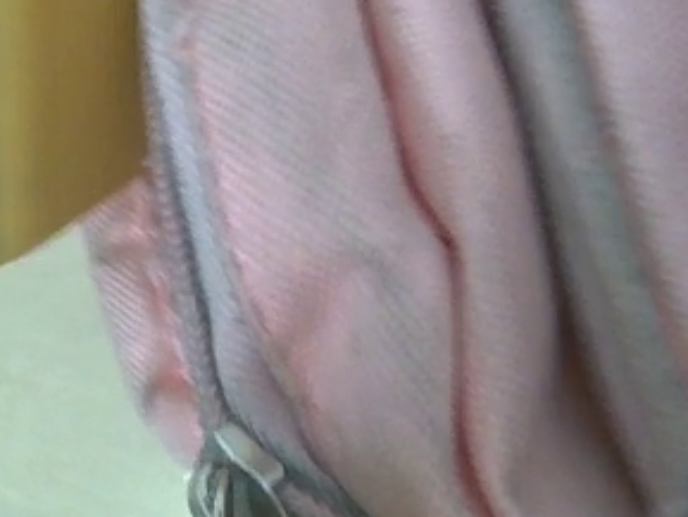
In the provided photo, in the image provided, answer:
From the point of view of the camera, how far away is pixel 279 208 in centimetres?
8.2

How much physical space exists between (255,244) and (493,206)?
0.021 metres

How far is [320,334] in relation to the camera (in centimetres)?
8.1

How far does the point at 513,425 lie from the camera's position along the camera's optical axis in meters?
0.080

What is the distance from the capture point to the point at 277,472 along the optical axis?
8.3cm

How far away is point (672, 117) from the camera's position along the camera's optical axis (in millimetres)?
82

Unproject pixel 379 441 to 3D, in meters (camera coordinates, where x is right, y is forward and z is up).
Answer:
(0.003, 0.079, -0.015)

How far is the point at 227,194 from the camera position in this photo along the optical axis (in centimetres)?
8.2

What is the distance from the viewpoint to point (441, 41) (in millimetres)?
86

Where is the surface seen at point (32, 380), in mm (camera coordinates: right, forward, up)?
(-83, 238, -32)

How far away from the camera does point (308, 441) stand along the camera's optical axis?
0.273ft

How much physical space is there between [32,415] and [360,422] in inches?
7.18

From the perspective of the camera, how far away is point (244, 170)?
8.2 cm

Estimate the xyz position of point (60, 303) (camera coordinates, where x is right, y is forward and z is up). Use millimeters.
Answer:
(-73, 233, -12)
